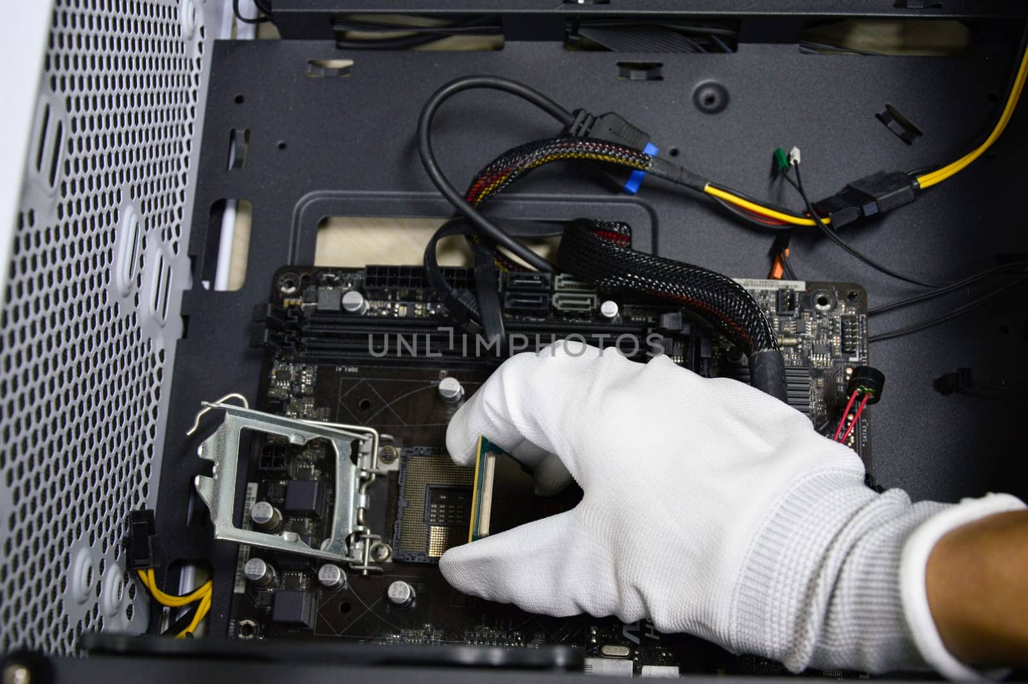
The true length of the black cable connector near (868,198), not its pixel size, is 3.9 cm.
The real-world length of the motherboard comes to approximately 23.5 cm.
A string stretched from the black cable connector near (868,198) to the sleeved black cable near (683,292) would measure 8.8 cm.
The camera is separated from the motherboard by 43.7 cm.
